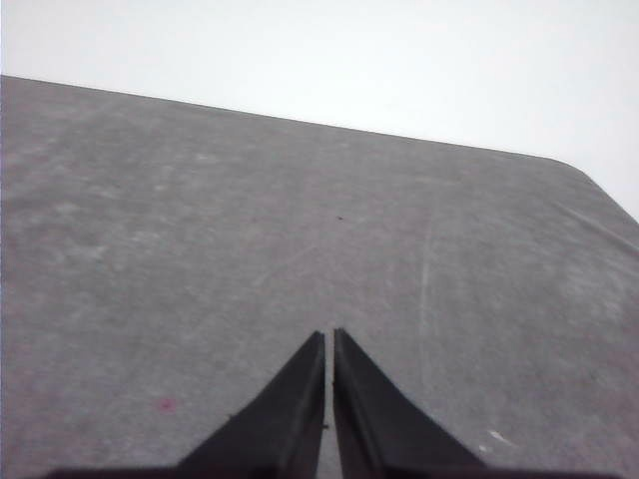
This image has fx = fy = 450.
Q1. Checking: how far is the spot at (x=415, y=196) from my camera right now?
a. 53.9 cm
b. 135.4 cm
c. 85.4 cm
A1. a.

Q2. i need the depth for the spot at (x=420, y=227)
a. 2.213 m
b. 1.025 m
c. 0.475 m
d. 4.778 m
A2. c.

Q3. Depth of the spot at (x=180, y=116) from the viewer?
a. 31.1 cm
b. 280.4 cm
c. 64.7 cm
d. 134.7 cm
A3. c.

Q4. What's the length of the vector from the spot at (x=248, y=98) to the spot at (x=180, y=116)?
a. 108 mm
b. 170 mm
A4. a.

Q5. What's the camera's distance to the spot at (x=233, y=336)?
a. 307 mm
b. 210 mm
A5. a.

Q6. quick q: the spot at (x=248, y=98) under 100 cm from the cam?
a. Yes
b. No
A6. a.

